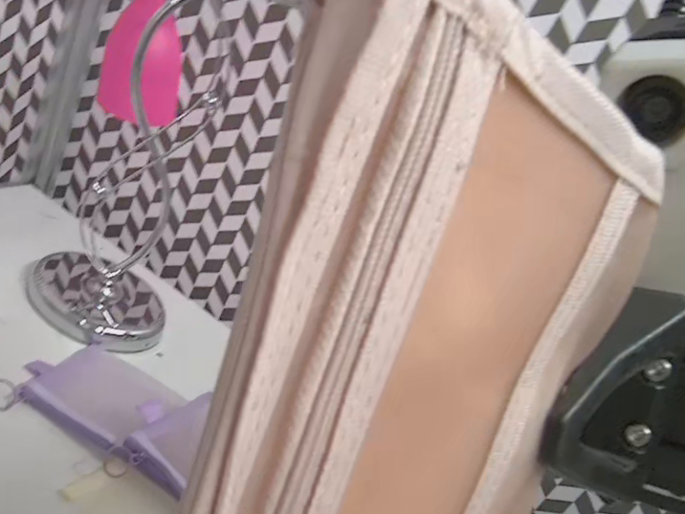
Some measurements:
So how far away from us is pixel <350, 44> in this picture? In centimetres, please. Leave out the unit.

9.3

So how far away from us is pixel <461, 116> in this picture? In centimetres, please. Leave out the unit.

10.6

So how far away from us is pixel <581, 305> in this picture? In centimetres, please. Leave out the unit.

16.9

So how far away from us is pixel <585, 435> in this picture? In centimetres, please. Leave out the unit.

22.2

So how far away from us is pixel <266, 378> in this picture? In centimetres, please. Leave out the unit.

9.1

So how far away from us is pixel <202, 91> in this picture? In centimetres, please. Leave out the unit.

76.7

